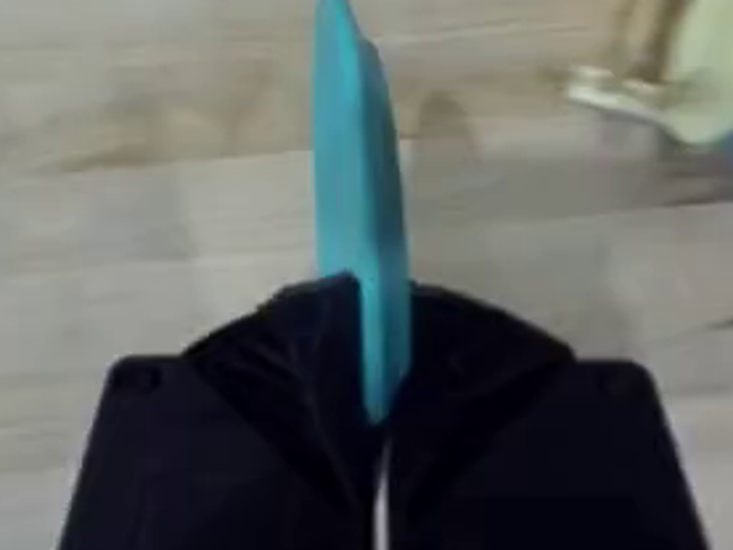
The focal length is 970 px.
**Please report the distance between the lens and the dish rack at (652,35). No need to be exact.**
About 46 cm.

**Estimate depth: pixel (70,249). No need to be exact.**
About 46 cm.

**What depth would a depth sensor at the camera report for pixel (292,27)? No need to be exact.**
About 46 cm.

**what is distance of pixel (72,244) to the camera
No need to be exact.**
About 46 cm.

**Camera-to-pixel (279,239) range? No need to be exact.**
About 46 cm.

**What's the depth to pixel (207,247)? No need to be exact.**
About 46 cm.

